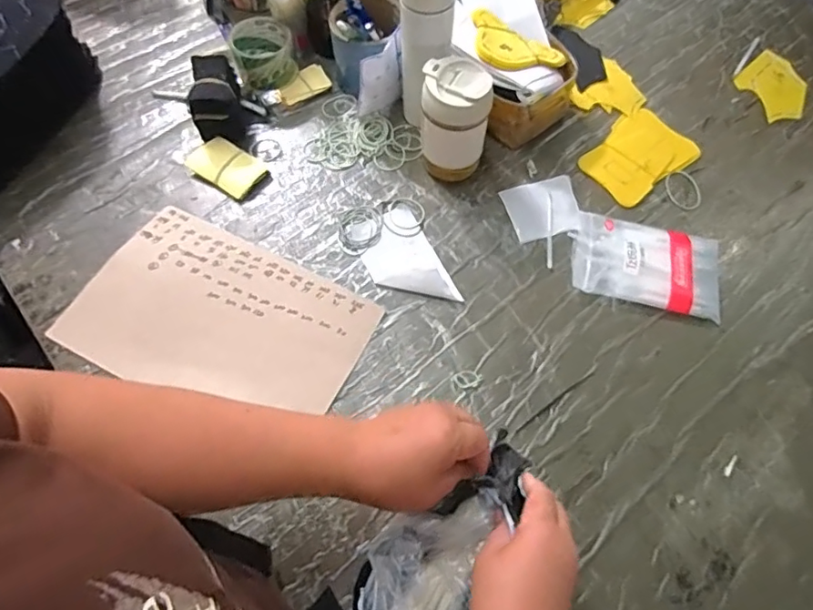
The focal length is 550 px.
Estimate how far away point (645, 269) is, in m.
0.675
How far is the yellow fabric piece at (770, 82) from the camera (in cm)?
85.5
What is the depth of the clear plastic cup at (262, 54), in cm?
79.6
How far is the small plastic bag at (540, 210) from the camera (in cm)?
73.4
